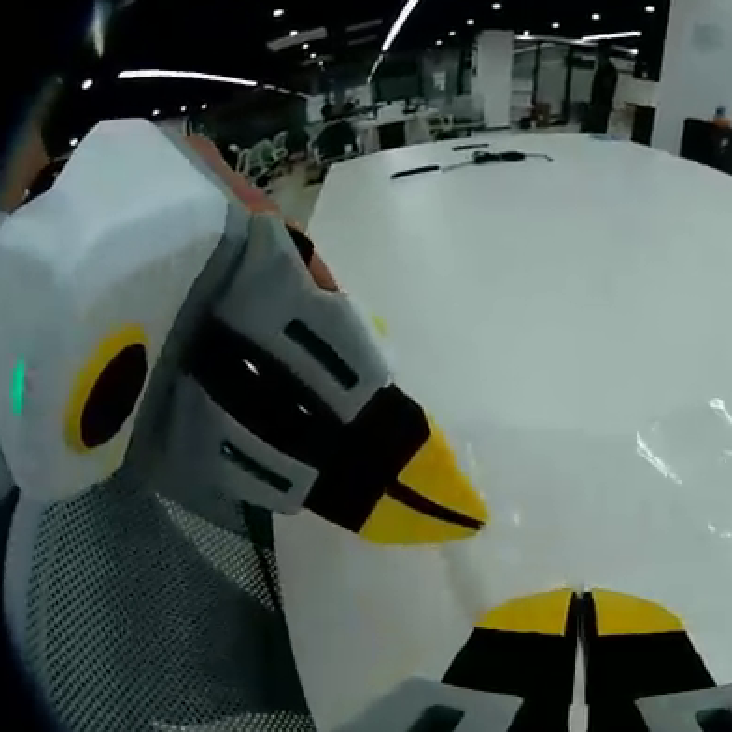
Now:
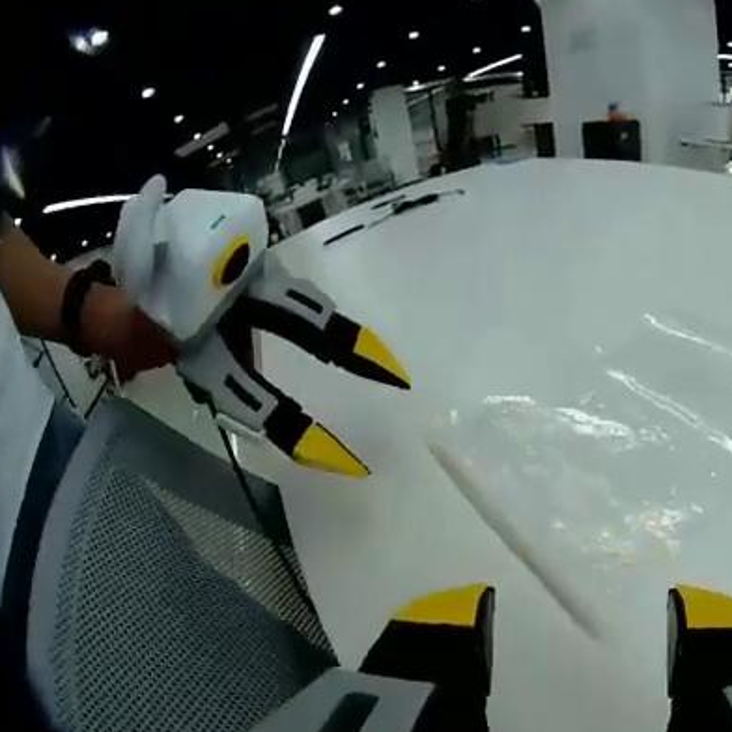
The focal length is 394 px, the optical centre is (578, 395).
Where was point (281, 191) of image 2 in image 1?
[367, 104]
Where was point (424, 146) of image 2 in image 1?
[520, 96]
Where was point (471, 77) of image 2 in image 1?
[583, 41]
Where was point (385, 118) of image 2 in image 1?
[488, 59]
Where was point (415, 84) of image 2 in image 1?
[525, 34]
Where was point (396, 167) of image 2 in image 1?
[488, 109]
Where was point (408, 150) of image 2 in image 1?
[503, 95]
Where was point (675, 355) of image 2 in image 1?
out of view
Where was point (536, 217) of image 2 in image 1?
[624, 214]
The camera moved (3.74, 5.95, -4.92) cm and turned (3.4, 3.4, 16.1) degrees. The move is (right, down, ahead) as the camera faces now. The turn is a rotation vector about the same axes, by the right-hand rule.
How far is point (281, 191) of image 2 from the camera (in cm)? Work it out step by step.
In image 1: (367, 104)
Lens distortion: too large to triangulate
Depth by eye ≈ 371.1 cm
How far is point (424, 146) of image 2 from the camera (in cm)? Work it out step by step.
In image 1: (520, 96)
Lens distortion: too large to triangulate
Depth by eye ≈ 459.1 cm
